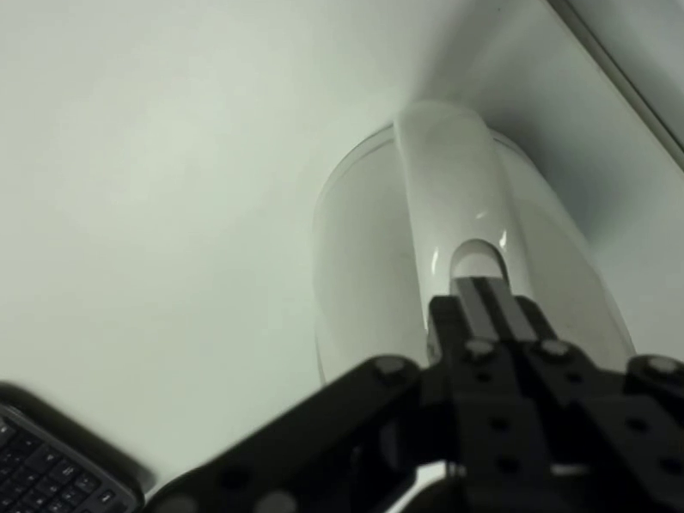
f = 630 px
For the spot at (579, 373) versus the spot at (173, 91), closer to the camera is the spot at (579, 373).
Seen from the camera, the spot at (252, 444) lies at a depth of 9.9 centimeters.
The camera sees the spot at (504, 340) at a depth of 13.6 centimeters.
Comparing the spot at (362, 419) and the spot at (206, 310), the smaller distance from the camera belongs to the spot at (362, 419).
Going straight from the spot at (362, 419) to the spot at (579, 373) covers 4.6 centimeters.
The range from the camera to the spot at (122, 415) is 50.4 centimeters.
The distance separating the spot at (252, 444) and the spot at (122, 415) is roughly 44.5 centimeters.
